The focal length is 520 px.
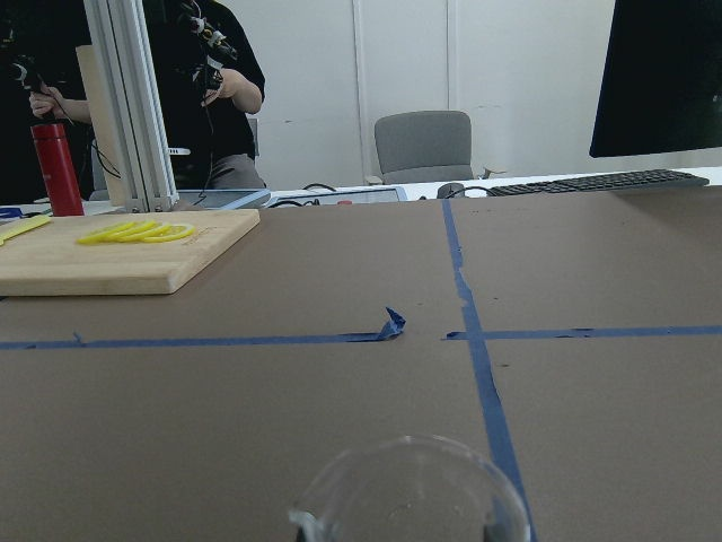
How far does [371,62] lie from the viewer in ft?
7.99

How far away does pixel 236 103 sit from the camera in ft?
5.62

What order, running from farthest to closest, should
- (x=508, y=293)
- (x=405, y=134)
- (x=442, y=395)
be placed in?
(x=405, y=134) > (x=508, y=293) > (x=442, y=395)

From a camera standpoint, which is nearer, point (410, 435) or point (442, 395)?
point (410, 435)

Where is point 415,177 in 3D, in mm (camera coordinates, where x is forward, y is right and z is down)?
(2330, 238, -408)

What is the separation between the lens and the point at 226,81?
5.274 ft

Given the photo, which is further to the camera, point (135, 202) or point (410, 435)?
point (135, 202)

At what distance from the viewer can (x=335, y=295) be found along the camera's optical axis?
16.03 inches

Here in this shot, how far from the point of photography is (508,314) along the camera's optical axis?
13.97 inches

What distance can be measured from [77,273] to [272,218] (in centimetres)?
26.5

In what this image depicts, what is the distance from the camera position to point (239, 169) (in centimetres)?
164.7

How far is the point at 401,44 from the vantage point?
2400 millimetres

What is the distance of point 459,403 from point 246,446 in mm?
105

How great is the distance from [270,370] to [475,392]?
0.12m

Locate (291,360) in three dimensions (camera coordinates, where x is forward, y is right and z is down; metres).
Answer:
(0.315, -0.043, 0.055)

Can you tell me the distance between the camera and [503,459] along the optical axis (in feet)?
0.73

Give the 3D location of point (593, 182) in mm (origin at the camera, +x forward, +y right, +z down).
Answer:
(1145, 508, -191)

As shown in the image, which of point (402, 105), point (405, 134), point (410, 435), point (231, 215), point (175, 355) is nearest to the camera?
point (410, 435)

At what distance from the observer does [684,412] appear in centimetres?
24.2

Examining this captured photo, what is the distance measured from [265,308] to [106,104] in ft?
1.45

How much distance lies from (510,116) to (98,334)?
2.42 meters

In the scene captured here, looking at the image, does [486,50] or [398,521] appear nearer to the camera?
[398,521]

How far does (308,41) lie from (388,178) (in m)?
0.76
